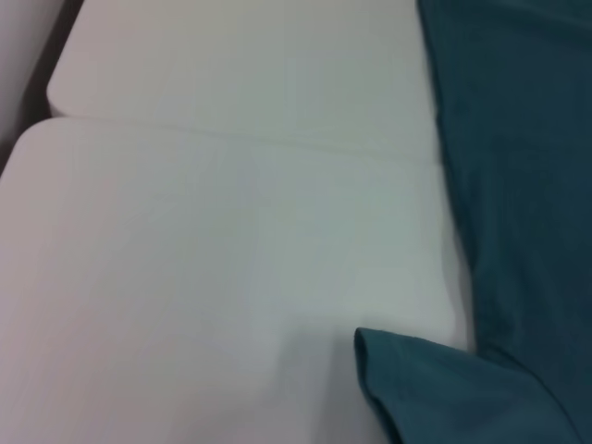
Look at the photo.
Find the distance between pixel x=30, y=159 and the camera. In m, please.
about 0.336 meters
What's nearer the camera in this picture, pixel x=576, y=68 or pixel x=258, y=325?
pixel x=258, y=325
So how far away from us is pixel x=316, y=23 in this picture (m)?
about 0.465 meters
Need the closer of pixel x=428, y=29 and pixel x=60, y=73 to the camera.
pixel x=60, y=73
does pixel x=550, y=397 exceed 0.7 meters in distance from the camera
no
